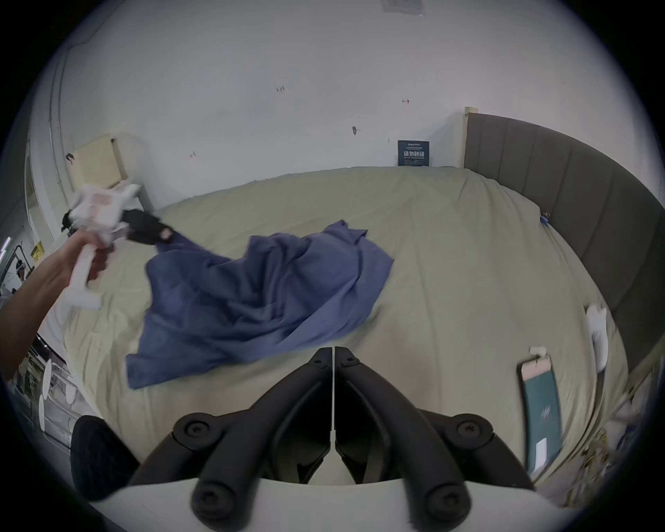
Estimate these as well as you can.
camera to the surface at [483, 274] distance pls 28.5 centimetres.
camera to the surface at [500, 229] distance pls 35.8 centimetres.
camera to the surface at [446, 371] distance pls 19.4 centimetres.
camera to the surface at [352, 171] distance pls 82.2 centimetres.
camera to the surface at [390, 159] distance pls 92.7 centimetres.
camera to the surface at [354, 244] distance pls 33.1 centimetres.
